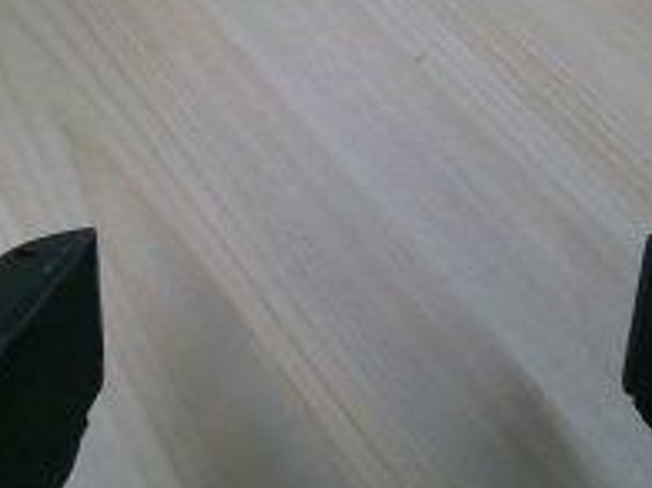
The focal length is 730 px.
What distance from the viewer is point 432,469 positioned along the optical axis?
123 mm

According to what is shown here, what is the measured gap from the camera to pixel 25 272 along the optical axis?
7.9 cm

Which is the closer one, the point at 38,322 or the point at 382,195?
the point at 38,322

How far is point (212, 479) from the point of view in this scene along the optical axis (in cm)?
12.2

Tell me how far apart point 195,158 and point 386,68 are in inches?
1.75

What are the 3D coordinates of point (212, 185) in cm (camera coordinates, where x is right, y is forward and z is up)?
(-2.3, 14.2, 1.2)

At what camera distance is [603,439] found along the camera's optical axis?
125 mm

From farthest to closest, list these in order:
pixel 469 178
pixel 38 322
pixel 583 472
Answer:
pixel 469 178 → pixel 583 472 → pixel 38 322

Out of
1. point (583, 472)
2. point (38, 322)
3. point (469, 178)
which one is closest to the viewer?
point (38, 322)

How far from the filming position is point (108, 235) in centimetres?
13.8

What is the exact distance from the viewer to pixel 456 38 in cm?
15.6

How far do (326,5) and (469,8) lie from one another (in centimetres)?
3.2

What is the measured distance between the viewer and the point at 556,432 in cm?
12.5

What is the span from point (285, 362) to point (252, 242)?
0.078ft

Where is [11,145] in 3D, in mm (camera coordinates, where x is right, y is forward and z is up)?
(-65, 146, 20)

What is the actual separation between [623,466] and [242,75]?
0.337 ft

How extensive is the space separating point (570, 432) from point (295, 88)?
0.084 m

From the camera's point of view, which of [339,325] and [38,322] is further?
[339,325]

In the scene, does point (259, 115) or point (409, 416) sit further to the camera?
point (259, 115)

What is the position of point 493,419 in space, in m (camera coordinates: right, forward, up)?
(0.028, 0.126, -0.030)

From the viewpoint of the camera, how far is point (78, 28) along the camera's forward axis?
0.517ft

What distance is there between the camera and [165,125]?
0.148 m
